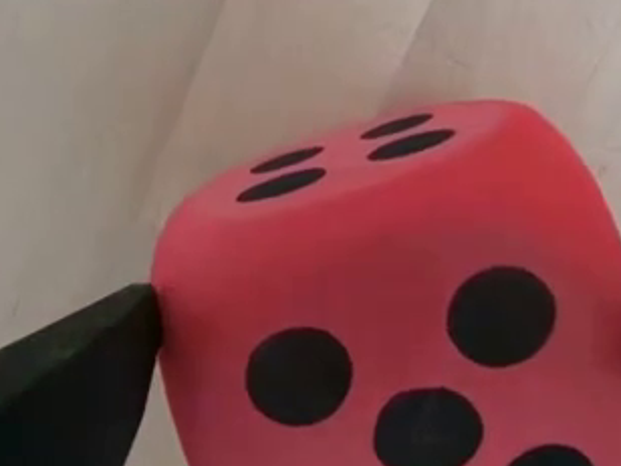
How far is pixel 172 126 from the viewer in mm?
165

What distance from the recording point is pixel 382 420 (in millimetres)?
103

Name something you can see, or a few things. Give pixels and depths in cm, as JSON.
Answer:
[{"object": "red die", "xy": [396, 337], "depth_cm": 10.1}]

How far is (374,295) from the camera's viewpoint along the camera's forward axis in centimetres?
10.0

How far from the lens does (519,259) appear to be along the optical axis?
99mm

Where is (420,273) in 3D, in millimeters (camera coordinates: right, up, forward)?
(17, -6, 99)

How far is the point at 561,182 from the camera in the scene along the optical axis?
0.337ft

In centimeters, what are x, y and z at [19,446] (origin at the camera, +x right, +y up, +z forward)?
(-3.0, -2.2, 7.1)

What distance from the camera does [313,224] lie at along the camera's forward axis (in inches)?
3.93

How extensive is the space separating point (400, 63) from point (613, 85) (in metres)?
0.054

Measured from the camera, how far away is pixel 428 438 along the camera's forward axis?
104mm

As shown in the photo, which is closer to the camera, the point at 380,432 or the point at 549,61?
the point at 380,432

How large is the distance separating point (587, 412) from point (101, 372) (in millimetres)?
74

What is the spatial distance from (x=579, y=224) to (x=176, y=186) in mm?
103

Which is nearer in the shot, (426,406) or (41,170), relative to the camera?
(426,406)

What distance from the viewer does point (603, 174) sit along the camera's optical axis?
165 millimetres

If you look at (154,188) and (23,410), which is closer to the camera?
(23,410)
